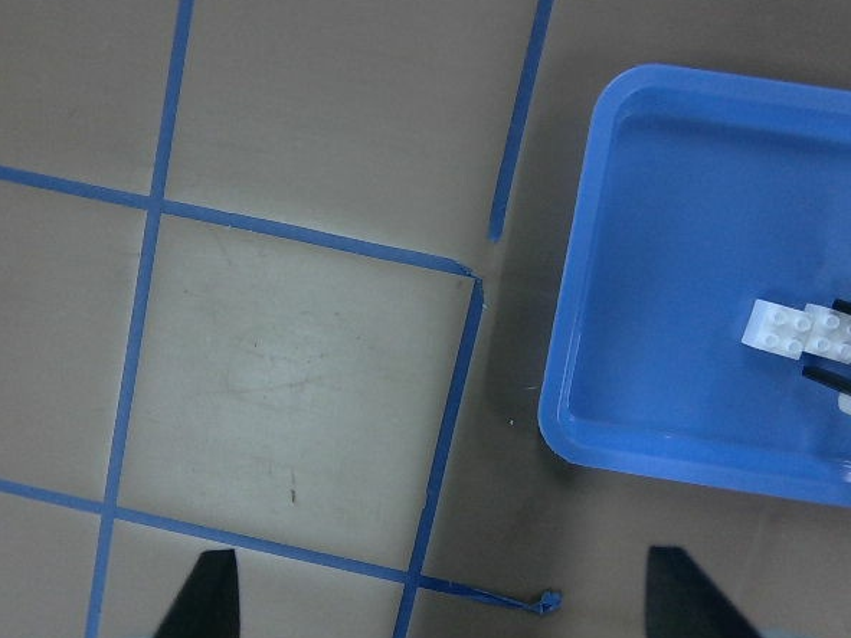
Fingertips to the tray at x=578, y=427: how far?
33.6 centimeters
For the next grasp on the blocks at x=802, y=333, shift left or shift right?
right
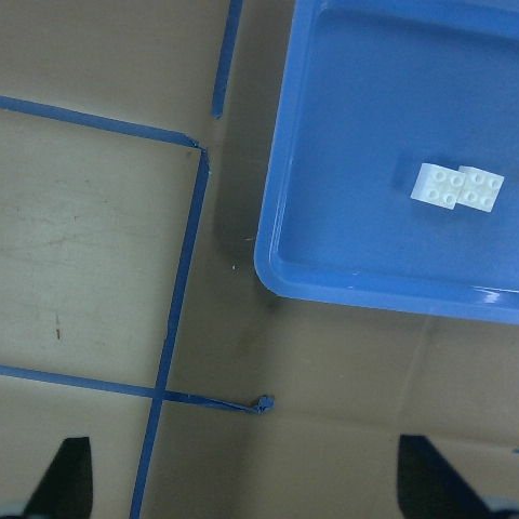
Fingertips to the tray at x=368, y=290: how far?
31.1 centimeters
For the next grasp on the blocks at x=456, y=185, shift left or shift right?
right
